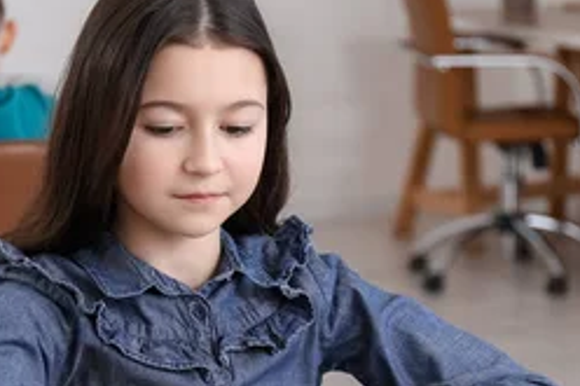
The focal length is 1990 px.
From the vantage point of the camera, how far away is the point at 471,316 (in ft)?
19.0

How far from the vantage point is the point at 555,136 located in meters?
6.25

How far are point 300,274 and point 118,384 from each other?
0.22m

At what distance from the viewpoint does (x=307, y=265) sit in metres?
1.96

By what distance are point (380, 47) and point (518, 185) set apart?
3.82 feet

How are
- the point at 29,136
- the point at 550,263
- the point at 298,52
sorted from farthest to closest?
1. the point at 298,52
2. the point at 550,263
3. the point at 29,136

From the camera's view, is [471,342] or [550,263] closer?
[471,342]

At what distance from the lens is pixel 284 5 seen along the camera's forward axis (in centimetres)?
728

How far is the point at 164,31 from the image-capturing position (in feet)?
5.85

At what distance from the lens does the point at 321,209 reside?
292 inches

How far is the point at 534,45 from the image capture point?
6.92 m

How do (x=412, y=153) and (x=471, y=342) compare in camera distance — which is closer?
(x=471, y=342)

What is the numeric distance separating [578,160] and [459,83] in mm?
1526

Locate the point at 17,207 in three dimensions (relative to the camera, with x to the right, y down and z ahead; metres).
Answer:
(-0.42, 0.02, 3.11)

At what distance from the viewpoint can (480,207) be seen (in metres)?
6.76

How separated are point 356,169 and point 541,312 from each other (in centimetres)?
174

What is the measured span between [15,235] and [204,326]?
196 mm

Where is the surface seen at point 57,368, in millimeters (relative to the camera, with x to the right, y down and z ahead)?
(-211, 159, 1799)

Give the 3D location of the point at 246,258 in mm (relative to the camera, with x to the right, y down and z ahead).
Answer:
(-42, 63, 1925)

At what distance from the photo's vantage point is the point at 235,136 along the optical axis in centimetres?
181

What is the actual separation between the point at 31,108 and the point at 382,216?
4091 mm

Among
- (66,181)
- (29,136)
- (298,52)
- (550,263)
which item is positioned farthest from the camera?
(298,52)

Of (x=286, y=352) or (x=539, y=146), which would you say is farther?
(x=539, y=146)
